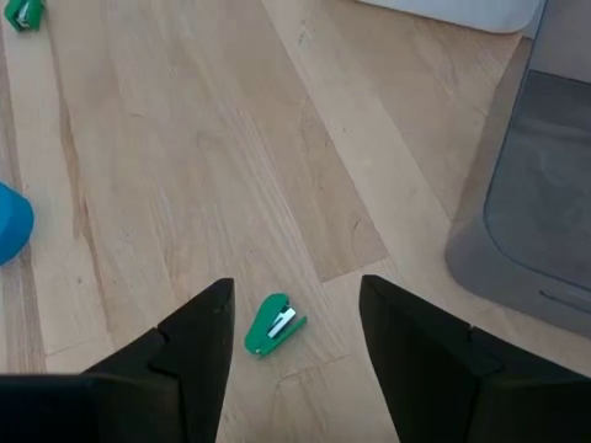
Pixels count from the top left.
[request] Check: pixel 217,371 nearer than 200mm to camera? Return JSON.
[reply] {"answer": true}
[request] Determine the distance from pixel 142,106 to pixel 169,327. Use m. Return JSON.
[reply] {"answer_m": 0.287}
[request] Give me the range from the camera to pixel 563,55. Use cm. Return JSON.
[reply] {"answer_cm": 29.3}
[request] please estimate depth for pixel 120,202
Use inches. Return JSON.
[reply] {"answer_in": 11.2}
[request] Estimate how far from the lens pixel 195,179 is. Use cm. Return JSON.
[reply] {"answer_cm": 29.0}
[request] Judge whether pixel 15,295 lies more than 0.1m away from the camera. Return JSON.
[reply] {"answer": true}
